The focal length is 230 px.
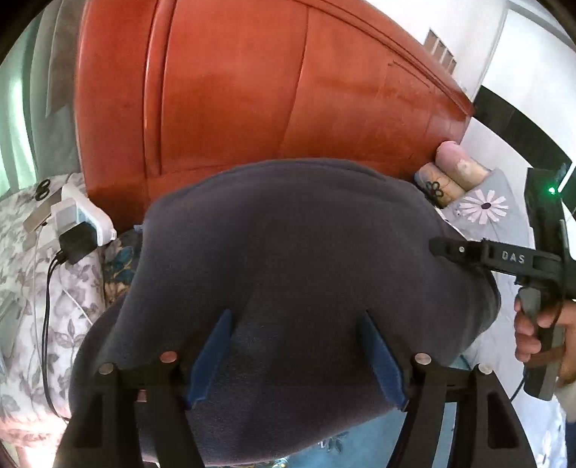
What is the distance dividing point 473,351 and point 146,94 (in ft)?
2.90

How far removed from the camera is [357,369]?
0.306ft

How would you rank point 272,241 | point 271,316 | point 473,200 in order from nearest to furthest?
point 271,316, point 272,241, point 473,200

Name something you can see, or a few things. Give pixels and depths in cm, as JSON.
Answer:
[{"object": "dark grey fleece garment", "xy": [290, 256], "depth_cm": 12.5}, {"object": "red wooden headboard", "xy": [252, 78], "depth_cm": 36.1}]

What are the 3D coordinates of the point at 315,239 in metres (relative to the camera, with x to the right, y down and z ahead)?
(0.016, 0.003, 0.136)

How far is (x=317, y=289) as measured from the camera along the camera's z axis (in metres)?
0.12

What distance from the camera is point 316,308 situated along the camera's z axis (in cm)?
11.0

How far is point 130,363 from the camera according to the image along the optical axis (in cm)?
7.6

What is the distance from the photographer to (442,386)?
4.8 cm

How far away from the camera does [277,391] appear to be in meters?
0.08

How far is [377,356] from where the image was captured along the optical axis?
81mm

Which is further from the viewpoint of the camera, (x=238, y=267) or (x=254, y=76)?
(x=254, y=76)

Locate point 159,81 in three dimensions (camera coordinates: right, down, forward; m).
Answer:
(-0.212, -0.254, 0.277)

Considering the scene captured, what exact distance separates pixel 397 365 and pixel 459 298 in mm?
130

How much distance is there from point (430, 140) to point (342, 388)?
1.11 meters

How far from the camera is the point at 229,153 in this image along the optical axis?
1.484ft

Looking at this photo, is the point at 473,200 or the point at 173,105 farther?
the point at 473,200

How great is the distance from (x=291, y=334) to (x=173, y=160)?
1.357ft
